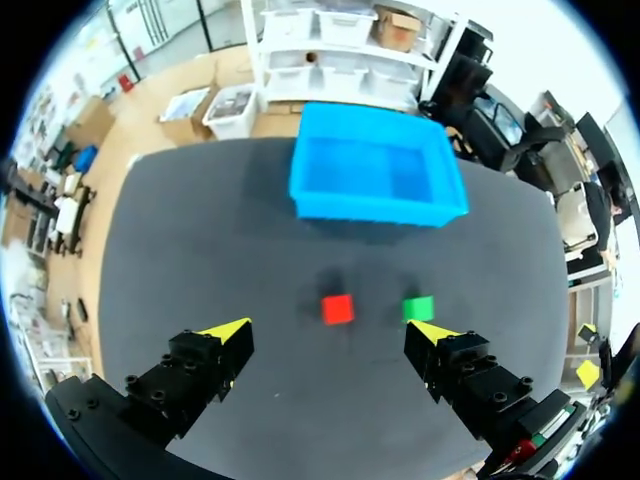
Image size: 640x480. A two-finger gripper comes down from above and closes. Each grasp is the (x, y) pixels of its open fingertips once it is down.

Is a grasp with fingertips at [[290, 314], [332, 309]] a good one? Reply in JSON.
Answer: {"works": false, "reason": "finger_hits_object"}

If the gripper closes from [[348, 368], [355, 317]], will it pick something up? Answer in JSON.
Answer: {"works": false, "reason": "finger_hits_object"}

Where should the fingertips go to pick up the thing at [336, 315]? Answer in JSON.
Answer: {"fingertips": [[314, 310], [356, 306]]}

